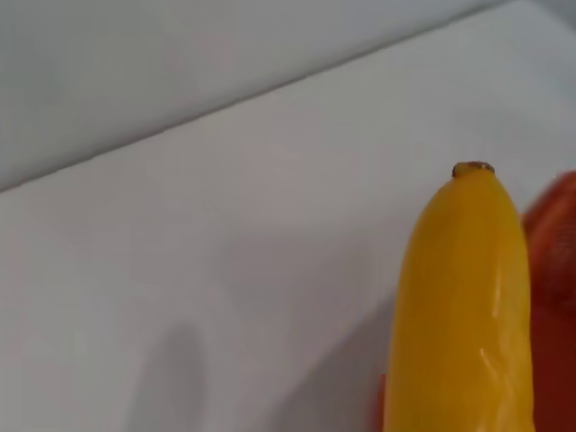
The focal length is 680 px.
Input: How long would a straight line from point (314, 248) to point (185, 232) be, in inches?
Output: about 3.7 in
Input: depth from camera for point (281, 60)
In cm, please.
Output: about 59.4 cm
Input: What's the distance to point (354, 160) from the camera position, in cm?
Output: about 57.4 cm
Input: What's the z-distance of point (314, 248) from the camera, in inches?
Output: about 19.7 in
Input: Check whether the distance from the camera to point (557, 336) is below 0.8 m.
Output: yes
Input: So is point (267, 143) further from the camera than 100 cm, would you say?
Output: no
